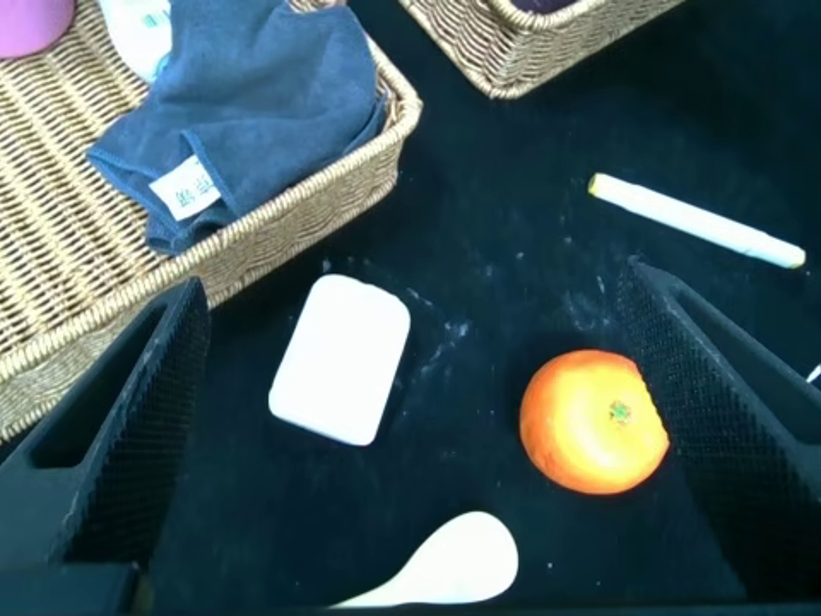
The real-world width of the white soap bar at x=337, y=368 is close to 2.3 inches.
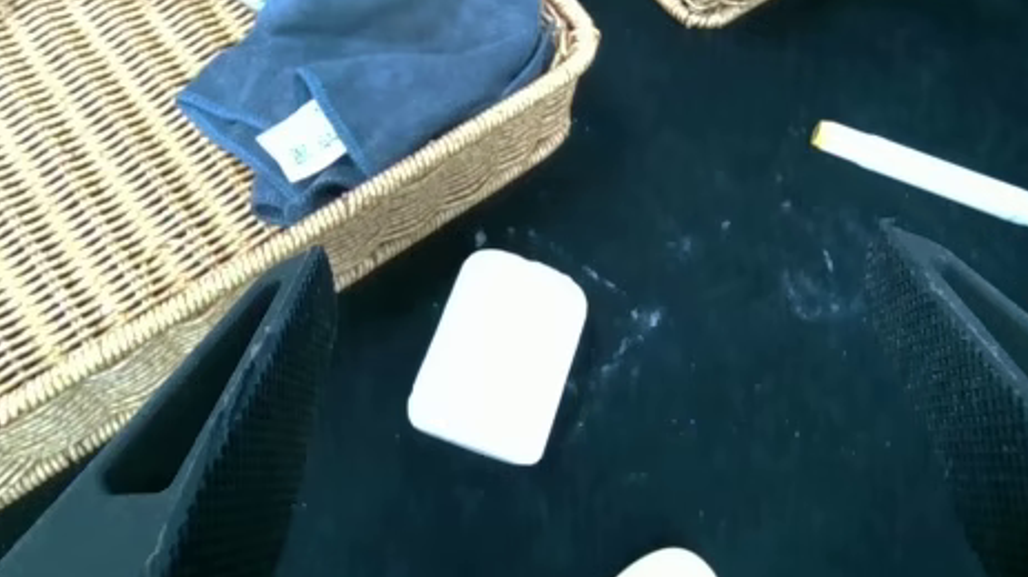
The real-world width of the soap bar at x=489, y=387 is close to 2.3 inches.
